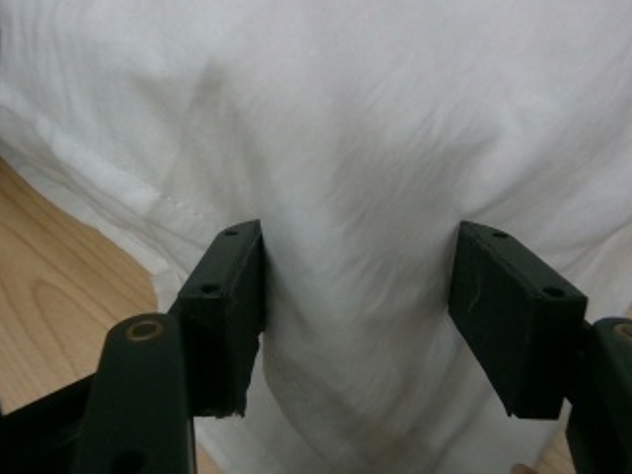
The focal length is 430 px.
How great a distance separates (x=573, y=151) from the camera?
0.098 meters

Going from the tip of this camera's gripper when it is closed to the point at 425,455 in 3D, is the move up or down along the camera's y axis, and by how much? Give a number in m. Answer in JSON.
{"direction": "down", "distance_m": 0.043}

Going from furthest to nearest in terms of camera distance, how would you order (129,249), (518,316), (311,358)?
(129,249) → (311,358) → (518,316)

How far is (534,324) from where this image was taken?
0.223 feet

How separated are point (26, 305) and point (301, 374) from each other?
0.349 ft

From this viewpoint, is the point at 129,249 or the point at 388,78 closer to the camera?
the point at 388,78

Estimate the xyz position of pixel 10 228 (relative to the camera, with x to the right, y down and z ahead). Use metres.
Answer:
(-0.115, -0.003, 0.160)

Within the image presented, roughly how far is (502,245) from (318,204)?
0.037 m

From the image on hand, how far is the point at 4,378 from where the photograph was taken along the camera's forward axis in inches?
5.18

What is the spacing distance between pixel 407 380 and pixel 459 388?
12 mm

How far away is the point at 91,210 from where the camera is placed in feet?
0.507

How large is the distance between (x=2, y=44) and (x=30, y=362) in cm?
9.7

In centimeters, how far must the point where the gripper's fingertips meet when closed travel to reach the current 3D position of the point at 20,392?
10.8

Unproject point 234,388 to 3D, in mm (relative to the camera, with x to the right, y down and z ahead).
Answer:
(-14, 25, 71)

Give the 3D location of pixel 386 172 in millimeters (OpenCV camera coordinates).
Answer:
(15, -13, 89)

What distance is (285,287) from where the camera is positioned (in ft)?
0.302

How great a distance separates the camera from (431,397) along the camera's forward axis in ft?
0.317

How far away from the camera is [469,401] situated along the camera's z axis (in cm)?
9.7

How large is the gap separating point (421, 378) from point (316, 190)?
48 mm

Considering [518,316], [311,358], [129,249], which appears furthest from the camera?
[129,249]

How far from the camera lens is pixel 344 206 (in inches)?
3.46

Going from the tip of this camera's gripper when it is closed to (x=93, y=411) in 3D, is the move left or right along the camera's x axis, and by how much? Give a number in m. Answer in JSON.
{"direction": "left", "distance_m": 0.036}

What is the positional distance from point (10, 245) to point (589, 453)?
0.181 metres

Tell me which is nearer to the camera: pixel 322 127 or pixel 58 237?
pixel 322 127

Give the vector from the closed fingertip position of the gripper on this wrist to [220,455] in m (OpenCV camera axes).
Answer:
(-0.035, 0.053, 0.003)

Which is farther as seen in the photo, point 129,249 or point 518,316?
point 129,249

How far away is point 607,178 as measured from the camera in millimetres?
101
